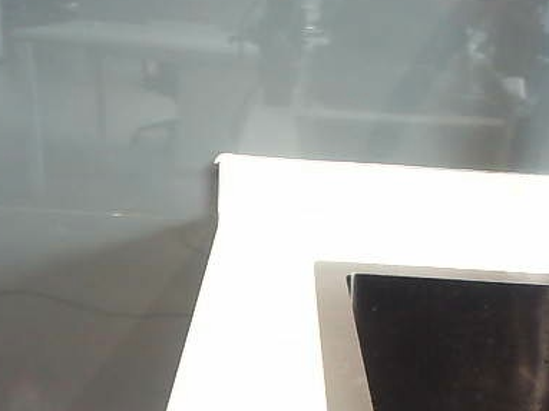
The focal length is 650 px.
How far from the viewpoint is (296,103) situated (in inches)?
24.50

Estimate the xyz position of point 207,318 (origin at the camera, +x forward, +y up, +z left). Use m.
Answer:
(0.395, -0.069, 0.041)

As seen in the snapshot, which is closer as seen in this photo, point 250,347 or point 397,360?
point 250,347

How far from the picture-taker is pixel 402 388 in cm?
51.8

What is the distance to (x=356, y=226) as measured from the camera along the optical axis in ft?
1.974

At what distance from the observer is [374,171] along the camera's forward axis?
636 millimetres

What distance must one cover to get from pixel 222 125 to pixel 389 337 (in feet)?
0.843

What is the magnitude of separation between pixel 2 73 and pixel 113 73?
99 millimetres

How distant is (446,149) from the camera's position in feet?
2.081

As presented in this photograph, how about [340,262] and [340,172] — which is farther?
[340,172]

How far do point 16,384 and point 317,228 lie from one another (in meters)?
0.374

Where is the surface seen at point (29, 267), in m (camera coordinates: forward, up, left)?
(0.658, -0.062, 0.246)

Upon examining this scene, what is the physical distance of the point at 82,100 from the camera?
2.021 feet

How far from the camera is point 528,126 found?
0.627 m

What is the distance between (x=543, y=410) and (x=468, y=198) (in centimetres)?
21.3

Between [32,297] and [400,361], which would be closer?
[400,361]

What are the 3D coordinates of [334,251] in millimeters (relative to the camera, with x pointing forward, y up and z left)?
(537, -38, -50)

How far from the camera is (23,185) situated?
0.635m

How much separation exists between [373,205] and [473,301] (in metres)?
0.172

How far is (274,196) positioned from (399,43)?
184 mm

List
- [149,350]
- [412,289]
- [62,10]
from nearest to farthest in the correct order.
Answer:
[412,289] → [62,10] → [149,350]

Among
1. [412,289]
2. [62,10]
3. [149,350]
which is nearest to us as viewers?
[412,289]

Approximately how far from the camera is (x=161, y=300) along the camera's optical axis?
2.195 ft
